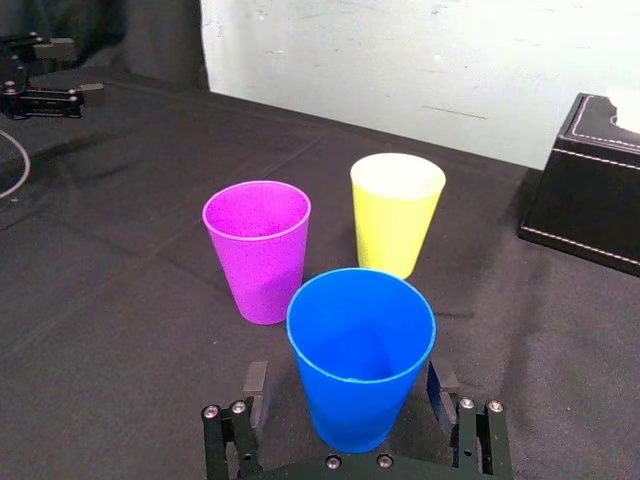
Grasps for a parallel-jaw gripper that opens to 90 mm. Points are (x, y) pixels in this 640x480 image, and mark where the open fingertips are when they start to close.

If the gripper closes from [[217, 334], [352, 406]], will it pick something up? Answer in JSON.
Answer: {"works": false, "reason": "finger_hits_object"}

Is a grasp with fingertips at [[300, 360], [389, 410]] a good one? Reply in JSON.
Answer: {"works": false, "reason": "too_narrow"}

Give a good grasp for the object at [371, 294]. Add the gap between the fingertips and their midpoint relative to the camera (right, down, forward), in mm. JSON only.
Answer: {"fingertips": [[268, 342], [449, 365]], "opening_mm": 85, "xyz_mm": [15, 51, 185]}

